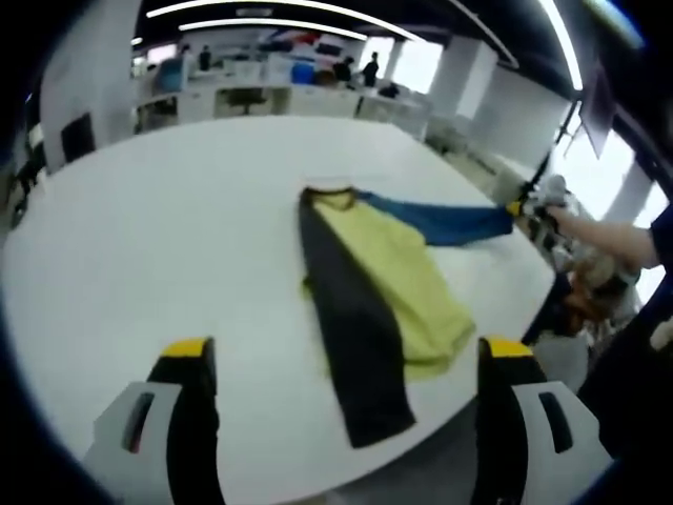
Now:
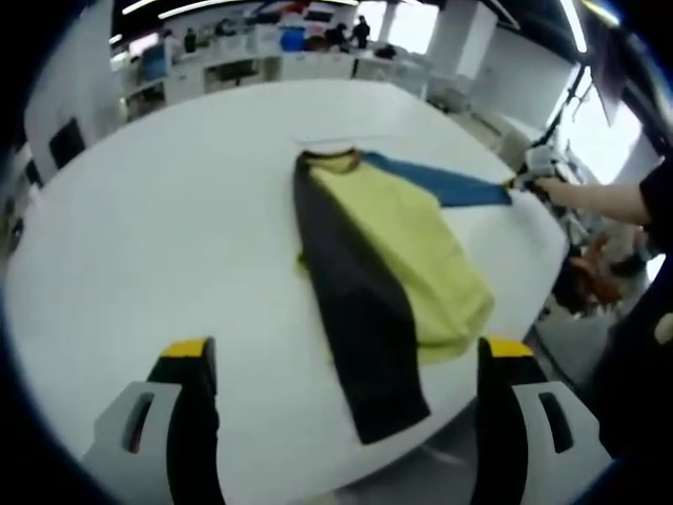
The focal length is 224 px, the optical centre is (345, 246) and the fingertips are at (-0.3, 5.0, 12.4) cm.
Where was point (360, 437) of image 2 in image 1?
[351, 442]
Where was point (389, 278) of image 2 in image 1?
[381, 303]
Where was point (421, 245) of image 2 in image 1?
[408, 277]
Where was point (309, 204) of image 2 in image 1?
[312, 235]
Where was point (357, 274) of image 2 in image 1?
[353, 298]
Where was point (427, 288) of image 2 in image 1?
[414, 313]
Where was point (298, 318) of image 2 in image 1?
[299, 335]
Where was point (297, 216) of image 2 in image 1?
[301, 244]
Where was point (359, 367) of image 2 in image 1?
[352, 380]
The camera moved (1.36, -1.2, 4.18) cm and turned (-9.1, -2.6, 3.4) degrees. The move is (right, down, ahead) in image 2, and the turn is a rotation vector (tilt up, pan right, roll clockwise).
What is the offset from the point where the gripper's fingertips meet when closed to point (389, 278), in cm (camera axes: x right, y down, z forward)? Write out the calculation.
Same point in image 1: (381, 303)
Lens distortion: too large to triangulate
Depth by eye ≈ 28.1 cm
Right of the camera ≈ 5.7 cm
Down from the camera ≈ 4.0 cm
From the fingertips = (right, down, depth) − fingertips = (5.7, 4.0, 28.1) − (-0.3, 5.0, 12.4) = (6.0, -1.0, 15.7) cm
Would closing now pinch that exact spot? no
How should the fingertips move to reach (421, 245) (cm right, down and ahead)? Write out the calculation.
Same point in image 1: (408, 277)
Lens distortion: small
With the camera's turn undone = (408, 277) rotated by (9.1, 2.6, -3.4) degrees = (419, 237)
Parallax in y = 237 − 245 = -8 px, too small to triangulate
Depth by eye ≈ 32.9 cm
Right of the camera ≈ 11.6 cm
Down from the camera ≈ -0.2 cm
From the fingertips = (right, down, depth) − fingertips = (11.6, -0.2, 32.9) − (-0.3, 5.0, 12.4) = (11.9, -5.2, 20.5) cm
Would closing now pinch that exact spot? no
